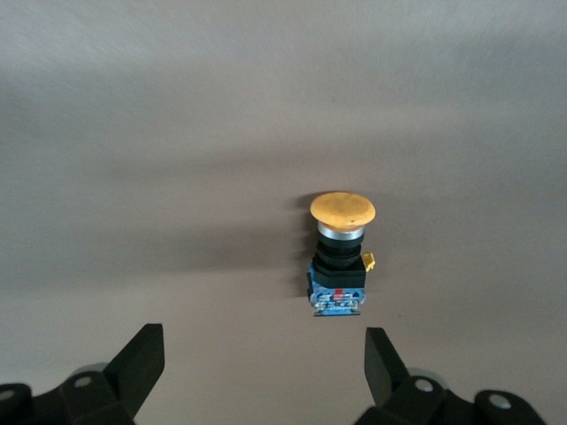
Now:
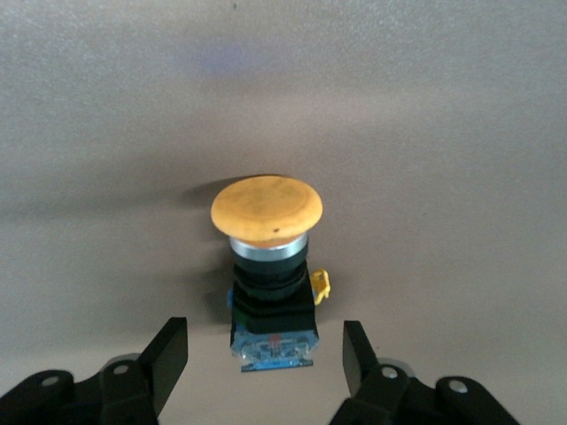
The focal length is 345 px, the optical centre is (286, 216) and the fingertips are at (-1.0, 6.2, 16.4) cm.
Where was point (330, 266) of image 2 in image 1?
[373, 251]
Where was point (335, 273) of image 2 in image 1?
[376, 256]
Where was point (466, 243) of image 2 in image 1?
[462, 241]
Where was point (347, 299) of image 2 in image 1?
[382, 276]
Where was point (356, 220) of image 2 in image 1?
[391, 223]
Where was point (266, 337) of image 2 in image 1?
[334, 291]
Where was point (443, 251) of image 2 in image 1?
[447, 247]
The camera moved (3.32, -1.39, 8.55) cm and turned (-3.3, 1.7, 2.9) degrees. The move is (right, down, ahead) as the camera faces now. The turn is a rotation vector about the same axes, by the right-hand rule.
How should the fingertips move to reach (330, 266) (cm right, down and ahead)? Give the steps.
Same point in image 1: (373, 251)
Lens distortion: small
Corrected for the turn = (373, 251) rotated by (3.3, -1.7, -2.9) degrees = (363, 227)
Disparity in y = 227 - 266 = -39 px
Pixels from centre = 227 - 216 = 11 px
Depth = (focal length · move down - pixels from centre · move ahead) / disparity = (345 · (-1.39) - 11 · 8.55) / (-39) = (-479.55 - 94.05) / (-39) = -573.6 / (-39) = 14.7 cm
Right of the camera = (x - centre x) · depth / focal length = (330 - 286) · 14.7 / 345 = 1.9 cm
Down from the camera = (y - centre y) · depth / focal length = (266 - 216) · 14.7 / 345 = 2.1 cm
From the fingertips = (right, down, depth) - fingertips = (1.9, 2.1, 14.7) - (-1.0, 6.2, 16.4) = (2.9, -4.1, -1.7) cm
If I closed now, would that point be between the fingertips? no
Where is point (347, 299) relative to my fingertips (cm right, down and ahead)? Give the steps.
Same point in image 1: (382, 276)
Lens distortion: small
Corrected for the turn = (382, 276) rotated by (3.3, -1.7, -2.9) degrees = (373, 251)
Disparity in y = 251 - 299 = -48 px
Pixels from centre = 251 - 216 = 35 px
Depth = (focal length · move down - pixels from centre · move ahead) / disparity = (345 · (-1.39) - 35 · 8.55) / (-48) = (-479.55 - 299.25) / (-48) = -778.8 / (-48) = 16.2 cm
Right of the camera = (x - centre x) · depth / focal length = (347 - 286) · 16.2 / 345 = 2.9 cm
Down from the camera = (y - centre y) · depth / focal length = (299 - 216) · 16.2 / 345 = 3.9 cm
From the fingertips = (right, down, depth) - fingertips = (2.9, 3.9, 16.2) - (-1.0, 6.2, 16.4) = (3.9, -2.3, -0.2) cm
If I closed now, would that point be between the fingertips? no
